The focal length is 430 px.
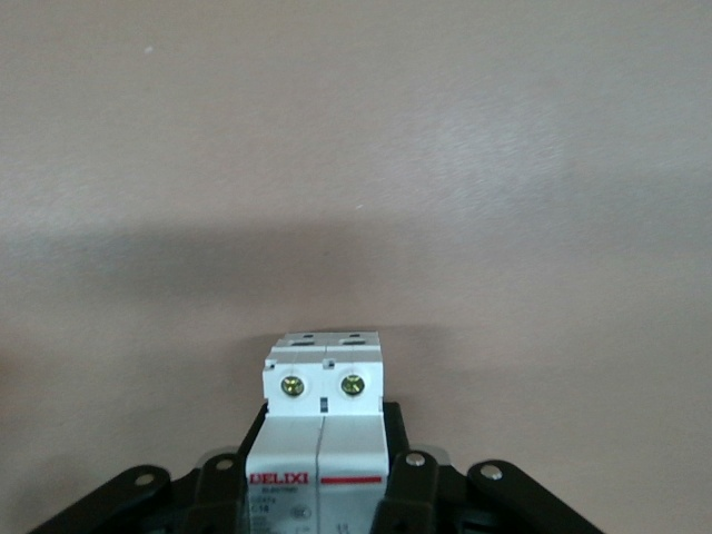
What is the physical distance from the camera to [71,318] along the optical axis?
0.551 ft

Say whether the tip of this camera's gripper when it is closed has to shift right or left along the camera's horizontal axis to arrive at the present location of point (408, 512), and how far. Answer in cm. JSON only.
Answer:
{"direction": "right", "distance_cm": 2.1}

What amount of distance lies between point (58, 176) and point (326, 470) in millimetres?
145

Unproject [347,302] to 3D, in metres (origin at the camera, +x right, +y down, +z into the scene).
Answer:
(-0.004, 0.013, 0.169)

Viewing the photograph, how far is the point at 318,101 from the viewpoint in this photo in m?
0.159

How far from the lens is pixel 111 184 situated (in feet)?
0.530

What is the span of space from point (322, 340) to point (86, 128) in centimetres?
11.8

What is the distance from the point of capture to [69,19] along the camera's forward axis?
0.154m

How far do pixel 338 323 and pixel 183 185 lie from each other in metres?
0.079

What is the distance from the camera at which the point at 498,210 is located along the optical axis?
0.165 m

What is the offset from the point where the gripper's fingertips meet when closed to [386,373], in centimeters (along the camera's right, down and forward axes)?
(2.2, -1.8, 0.9)

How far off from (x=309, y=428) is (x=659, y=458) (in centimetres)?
15.6

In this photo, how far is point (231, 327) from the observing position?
0.169 metres

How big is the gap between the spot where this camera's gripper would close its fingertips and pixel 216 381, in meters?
0.049

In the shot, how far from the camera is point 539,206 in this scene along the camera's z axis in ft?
0.543

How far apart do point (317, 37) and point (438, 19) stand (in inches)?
1.76

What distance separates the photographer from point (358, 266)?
0.167 metres

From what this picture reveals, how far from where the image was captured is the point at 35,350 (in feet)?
0.555

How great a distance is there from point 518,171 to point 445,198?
30 mm

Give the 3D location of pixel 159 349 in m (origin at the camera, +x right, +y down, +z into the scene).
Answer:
(-0.079, 0.032, 0.170)

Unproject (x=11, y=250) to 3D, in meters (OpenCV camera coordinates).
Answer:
(-0.134, -0.007, 0.164)

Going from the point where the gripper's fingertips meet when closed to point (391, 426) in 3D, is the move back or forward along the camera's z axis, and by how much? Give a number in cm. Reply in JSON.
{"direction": "back", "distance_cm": 2.6}
